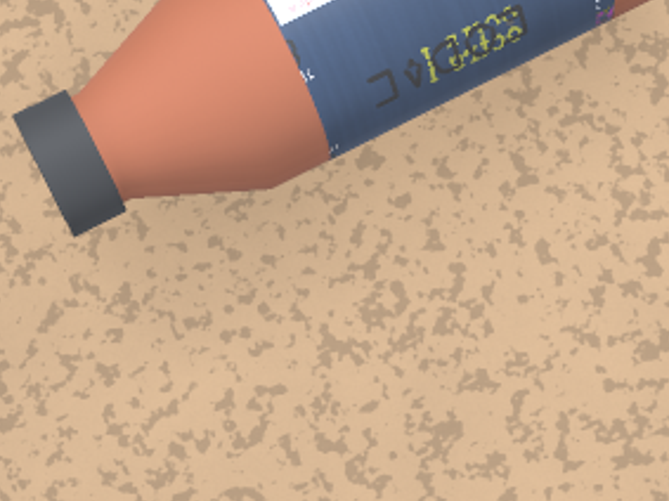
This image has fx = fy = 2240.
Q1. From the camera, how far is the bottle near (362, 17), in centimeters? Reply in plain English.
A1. Its depth is about 47.7 cm.

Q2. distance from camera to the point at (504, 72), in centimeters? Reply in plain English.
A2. About 50.3 cm from the camera.

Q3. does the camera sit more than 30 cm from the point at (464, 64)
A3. Yes

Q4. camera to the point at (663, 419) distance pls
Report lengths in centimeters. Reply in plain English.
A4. I'd say 47.8 cm.

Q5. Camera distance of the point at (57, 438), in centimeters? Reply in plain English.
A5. Estimated at 49.3 cm.

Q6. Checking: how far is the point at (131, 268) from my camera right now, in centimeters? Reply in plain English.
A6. I'd say 51.0 cm.

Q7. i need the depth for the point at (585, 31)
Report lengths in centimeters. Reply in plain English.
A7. Its depth is about 50.5 cm.

